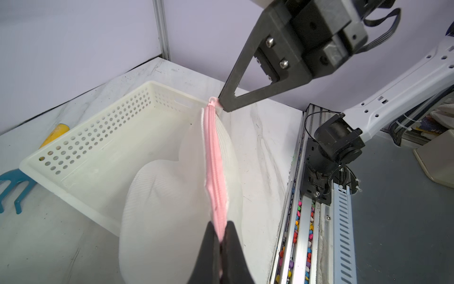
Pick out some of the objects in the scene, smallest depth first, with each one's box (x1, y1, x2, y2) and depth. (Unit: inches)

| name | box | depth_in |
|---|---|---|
| white plastic basket | [19, 81, 207, 236] | 14.9 |
| yellow plastic handle | [39, 124, 70, 148] | 16.3 |

